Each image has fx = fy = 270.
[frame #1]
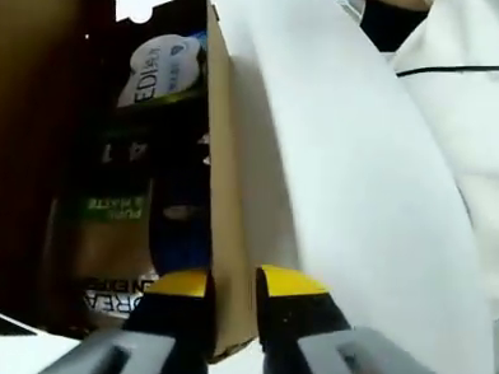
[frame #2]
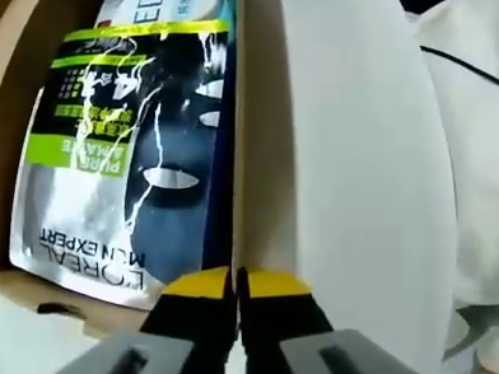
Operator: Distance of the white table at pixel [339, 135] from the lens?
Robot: 18.4 centimeters
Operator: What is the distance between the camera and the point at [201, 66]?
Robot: 13.0 centimeters
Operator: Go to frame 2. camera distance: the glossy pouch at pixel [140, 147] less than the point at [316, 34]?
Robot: yes
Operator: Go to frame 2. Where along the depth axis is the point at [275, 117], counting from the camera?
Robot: 18.7 centimeters
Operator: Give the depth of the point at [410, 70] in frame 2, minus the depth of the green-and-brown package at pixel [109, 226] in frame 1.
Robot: 4.7 centimeters
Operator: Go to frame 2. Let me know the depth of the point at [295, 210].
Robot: 17.7 centimeters
